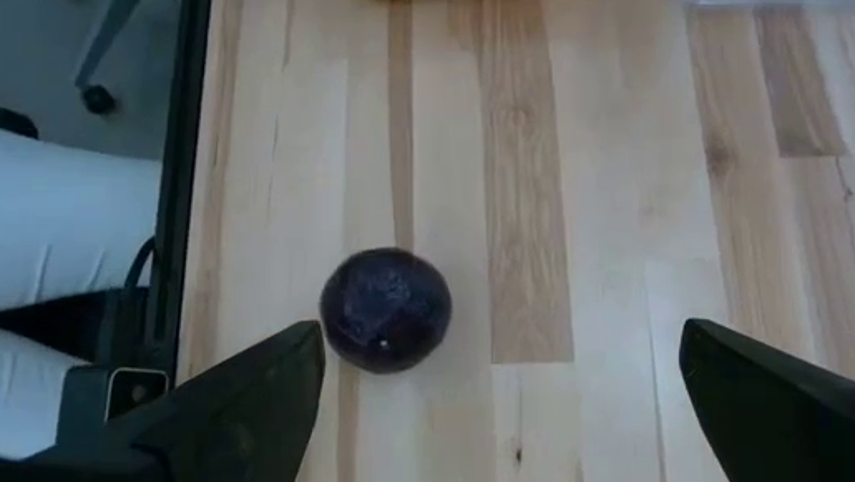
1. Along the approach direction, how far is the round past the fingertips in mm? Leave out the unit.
140
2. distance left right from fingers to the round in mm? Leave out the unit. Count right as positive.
-43
